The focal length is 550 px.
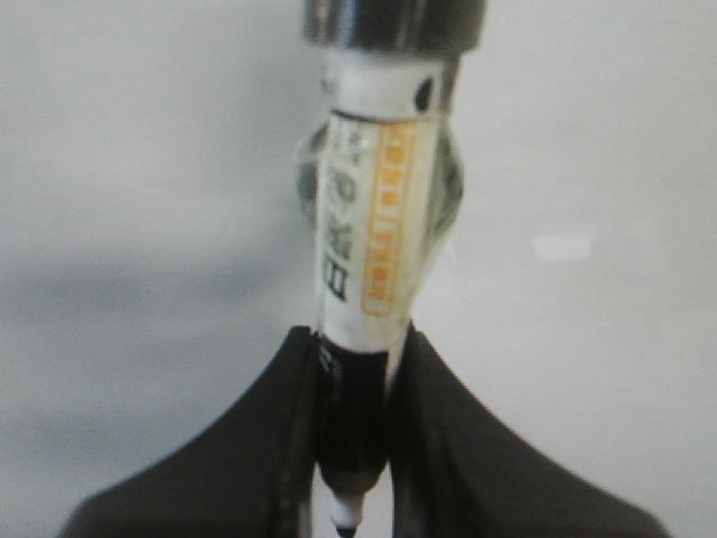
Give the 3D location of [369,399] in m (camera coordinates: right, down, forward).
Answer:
(0.002, 0.029, 0.101)

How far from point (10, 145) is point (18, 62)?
24mm

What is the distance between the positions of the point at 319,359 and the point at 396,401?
0.054 ft

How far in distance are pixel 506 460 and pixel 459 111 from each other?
9.5 centimetres

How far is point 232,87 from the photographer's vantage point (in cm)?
13.7

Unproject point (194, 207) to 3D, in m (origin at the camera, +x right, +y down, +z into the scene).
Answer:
(-0.047, -0.010, 0.158)

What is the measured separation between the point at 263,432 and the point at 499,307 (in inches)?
4.86

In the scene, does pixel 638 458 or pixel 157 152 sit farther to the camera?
pixel 638 458

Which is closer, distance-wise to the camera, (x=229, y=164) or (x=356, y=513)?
(x=356, y=513)

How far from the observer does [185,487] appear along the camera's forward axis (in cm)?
6.2

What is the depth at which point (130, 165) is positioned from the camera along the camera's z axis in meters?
0.149

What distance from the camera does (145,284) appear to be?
0.175 meters

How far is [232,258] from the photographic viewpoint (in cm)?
16.9

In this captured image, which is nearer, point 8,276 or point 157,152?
point 157,152

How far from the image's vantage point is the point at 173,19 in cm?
12.7

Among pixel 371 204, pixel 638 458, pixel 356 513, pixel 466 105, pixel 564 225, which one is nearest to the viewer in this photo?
pixel 371 204

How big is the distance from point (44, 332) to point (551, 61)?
178 millimetres

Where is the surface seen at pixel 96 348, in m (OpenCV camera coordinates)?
(-0.091, 0.036, 0.191)

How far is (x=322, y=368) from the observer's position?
0.339 ft

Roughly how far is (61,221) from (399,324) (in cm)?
11.6

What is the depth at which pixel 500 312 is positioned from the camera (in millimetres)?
187

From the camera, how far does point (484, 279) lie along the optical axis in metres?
0.178

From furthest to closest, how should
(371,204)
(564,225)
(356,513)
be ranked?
(564,225)
(356,513)
(371,204)
